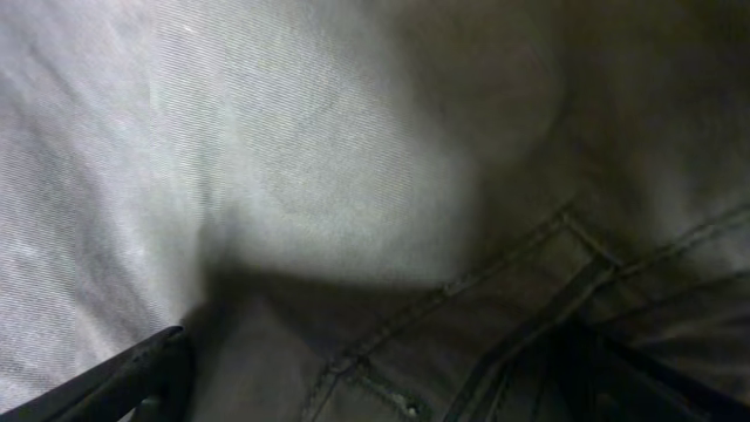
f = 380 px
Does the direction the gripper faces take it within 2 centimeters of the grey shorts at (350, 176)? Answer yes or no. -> No.
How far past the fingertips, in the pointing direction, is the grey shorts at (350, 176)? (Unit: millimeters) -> 14
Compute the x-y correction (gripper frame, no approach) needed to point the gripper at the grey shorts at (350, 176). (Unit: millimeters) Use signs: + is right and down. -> [-5, -40]
